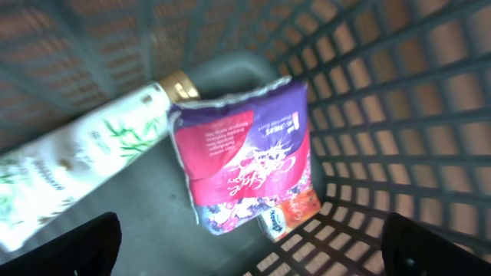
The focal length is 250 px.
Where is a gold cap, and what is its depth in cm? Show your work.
Pixel: (178, 85)
Opposite edges: (169, 96), (191, 81)
Span in pixels = √((191 - 169)² + (96 - 81)²) = 27 px
Physical span ≈ 2.5 cm
Depth = focal length · physical span / span in pixels = 250 · 2.5 / 27 = 23.1 cm
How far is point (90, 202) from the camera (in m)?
0.244
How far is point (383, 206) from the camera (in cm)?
24.7
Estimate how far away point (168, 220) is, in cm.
27.0
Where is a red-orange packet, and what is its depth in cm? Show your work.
Pixel: (281, 218)
Opposite edges: (263, 230), (318, 201)
Span in pixels = √((318 - 263)² + (230 - 201)²) = 62 px
Physical span ≈ 7.6 cm
Depth = focal length · physical span / span in pixels = 250 · 7.6 / 62 = 30.6 cm
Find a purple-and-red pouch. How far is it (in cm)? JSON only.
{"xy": [241, 139], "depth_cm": 21.1}
